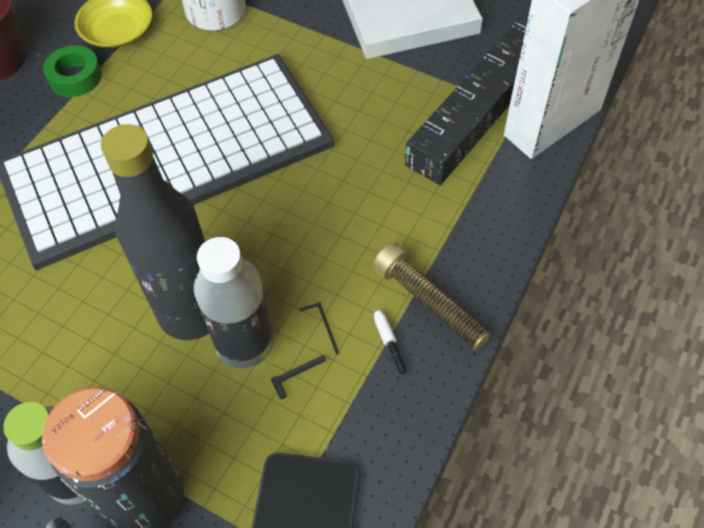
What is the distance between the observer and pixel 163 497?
59.9 cm

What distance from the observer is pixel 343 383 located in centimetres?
69.7

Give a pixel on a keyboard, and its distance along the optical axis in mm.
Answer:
[188, 149], 805 mm

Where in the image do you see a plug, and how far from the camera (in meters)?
(388, 339), 0.705 meters

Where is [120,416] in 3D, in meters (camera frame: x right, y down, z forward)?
(-0.144, 0.095, 0.524)

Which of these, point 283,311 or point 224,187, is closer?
point 283,311

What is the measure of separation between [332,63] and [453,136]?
178 mm

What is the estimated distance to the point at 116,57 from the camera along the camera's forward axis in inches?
35.09

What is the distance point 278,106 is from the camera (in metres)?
0.830

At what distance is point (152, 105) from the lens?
0.838 meters

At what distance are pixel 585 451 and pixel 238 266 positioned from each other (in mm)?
1032

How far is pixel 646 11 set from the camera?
0.912 m

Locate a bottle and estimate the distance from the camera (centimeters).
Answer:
[232, 305], 61.7 centimeters

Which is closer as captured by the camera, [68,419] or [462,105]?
[68,419]

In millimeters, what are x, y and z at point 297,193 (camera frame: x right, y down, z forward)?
(-52, -67, 797)

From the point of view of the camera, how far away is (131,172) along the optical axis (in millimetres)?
540

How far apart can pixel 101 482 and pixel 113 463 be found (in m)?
0.021

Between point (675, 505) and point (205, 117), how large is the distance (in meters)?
1.049

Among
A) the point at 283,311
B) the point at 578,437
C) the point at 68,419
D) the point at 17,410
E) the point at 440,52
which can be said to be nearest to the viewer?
the point at 68,419

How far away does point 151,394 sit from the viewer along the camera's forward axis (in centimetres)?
69.6
